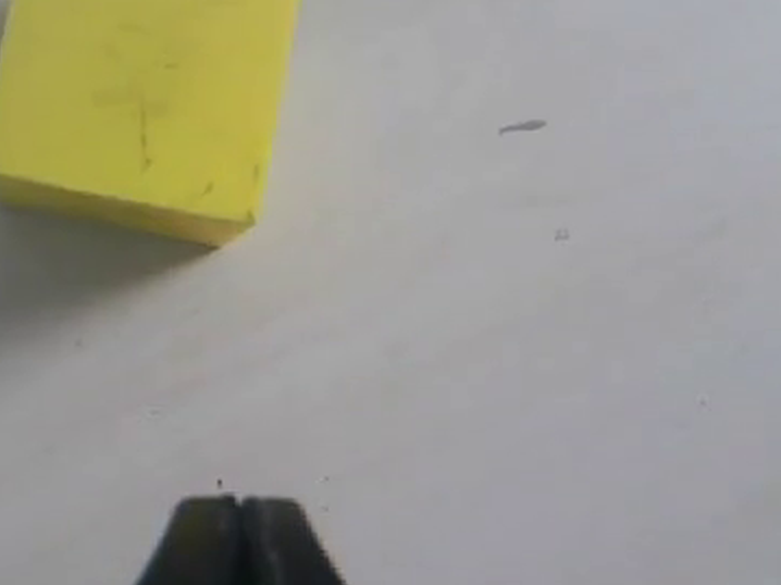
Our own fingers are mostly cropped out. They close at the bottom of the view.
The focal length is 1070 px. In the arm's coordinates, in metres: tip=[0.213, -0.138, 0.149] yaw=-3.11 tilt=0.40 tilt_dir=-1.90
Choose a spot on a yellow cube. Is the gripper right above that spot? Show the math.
Yellow cube: at (151, 31)
Going straight down, the gripper lands at: (150, 420)
Gap right in the picture ≈ -0.003 m
Gap up in the picture ≈ 0.089 m
Picture right, in the arm's axes = (cos(yaw), sin(yaw)) = (cos(-3.11), sin(-3.11)) = (-1.000, -0.032)
Picture up, in the arm's axes = (-sin(yaw), cos(yaw)) = (0.032, -1.000)
Move = gap right × picture right + gap up × picture up = -0.003 × (-1.000, -0.032) + 0.089 × (0.032, -1.000) = (0.006, -0.089) m
Target = tip + move = (0.213, -0.138) + (0.006, -0.089) = (0.219, -0.227) m
Distance to move = √(0.006² + (-0.089)²) = 0.089 m
Lined up (within 0.02 m)? 0.089 ≥ 0.02, so no
